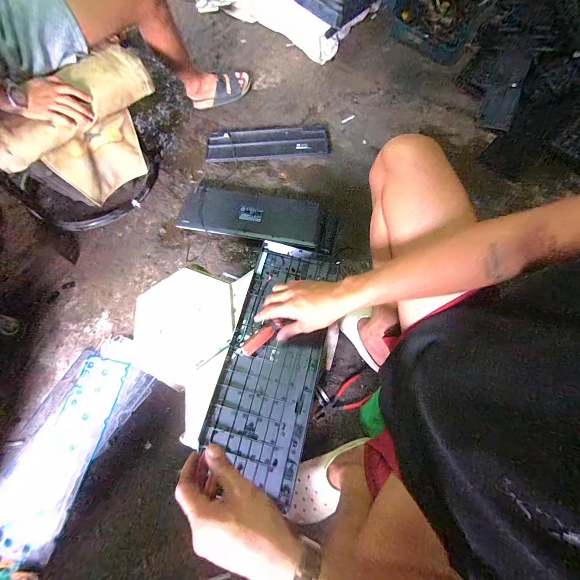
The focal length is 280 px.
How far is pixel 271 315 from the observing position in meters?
0.474

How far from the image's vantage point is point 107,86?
67.4 centimetres

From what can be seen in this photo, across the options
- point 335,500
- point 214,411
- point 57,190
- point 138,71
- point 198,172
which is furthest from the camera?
point 198,172

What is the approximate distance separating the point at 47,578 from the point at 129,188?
3.286 feet

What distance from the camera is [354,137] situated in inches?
41.26

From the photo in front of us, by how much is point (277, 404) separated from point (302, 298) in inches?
7.63

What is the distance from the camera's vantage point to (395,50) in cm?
118.3

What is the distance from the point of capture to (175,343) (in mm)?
539

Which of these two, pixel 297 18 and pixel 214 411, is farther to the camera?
pixel 297 18

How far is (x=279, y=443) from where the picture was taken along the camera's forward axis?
46.5 cm

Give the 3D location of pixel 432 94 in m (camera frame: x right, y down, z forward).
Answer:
(0.562, -0.769, 1.112)

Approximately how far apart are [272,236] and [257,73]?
31.27 inches

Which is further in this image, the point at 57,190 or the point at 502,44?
the point at 502,44

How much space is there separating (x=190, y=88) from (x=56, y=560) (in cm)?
140.2

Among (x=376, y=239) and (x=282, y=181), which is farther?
(x=282, y=181)

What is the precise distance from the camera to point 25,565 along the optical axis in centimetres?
58.5

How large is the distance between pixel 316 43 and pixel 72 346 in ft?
4.414

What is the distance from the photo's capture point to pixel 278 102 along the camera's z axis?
110.5 centimetres

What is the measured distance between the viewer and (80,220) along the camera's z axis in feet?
2.873

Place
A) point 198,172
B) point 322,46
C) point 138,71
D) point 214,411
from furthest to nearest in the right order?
point 322,46 → point 198,172 → point 138,71 → point 214,411

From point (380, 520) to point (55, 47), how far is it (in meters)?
1.124

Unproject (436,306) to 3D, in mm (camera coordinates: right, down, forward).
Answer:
(249, 28, 481)

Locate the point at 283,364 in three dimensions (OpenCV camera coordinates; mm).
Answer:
(-12, 136, 516)
